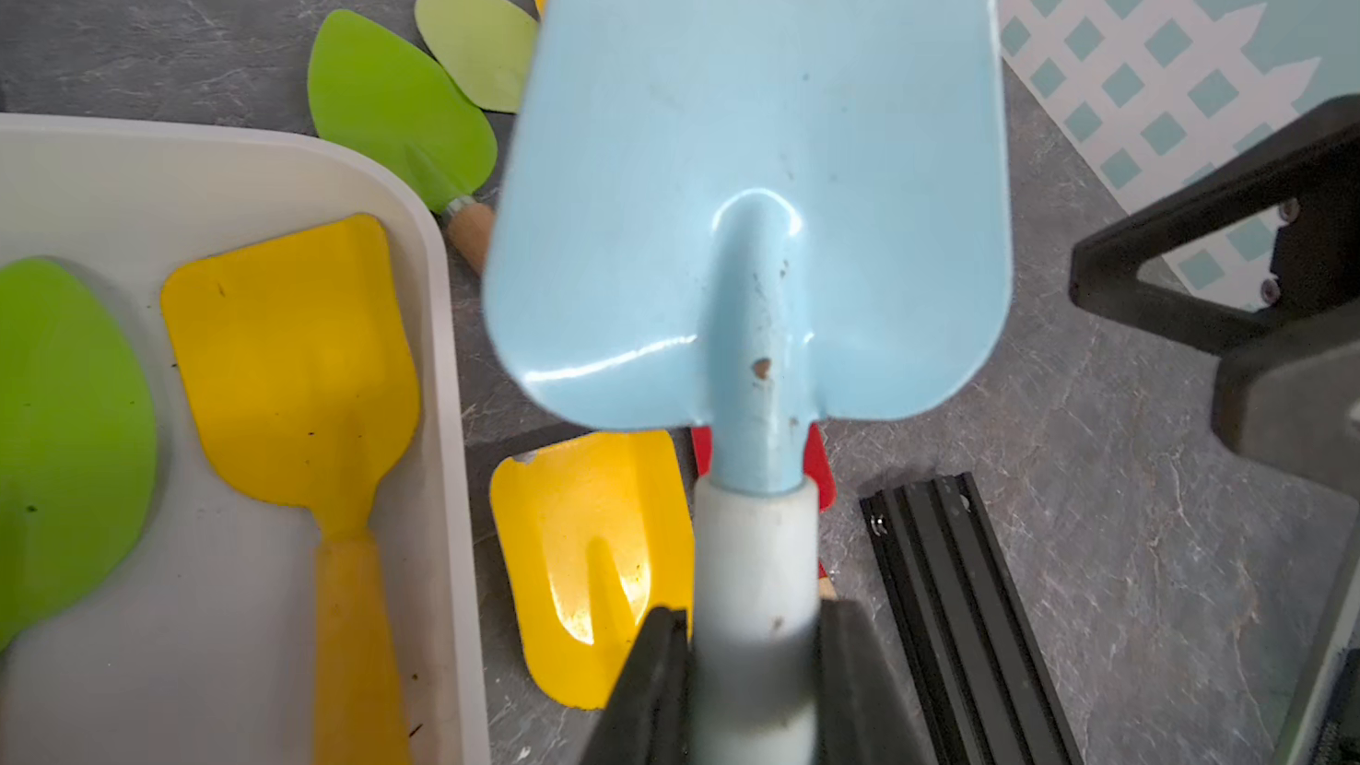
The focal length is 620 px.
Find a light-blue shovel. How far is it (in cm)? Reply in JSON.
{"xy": [752, 95], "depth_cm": 7.8}
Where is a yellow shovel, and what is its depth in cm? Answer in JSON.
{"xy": [298, 354], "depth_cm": 21.6}
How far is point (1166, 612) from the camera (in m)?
0.352
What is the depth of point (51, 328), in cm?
19.0
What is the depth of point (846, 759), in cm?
6.9
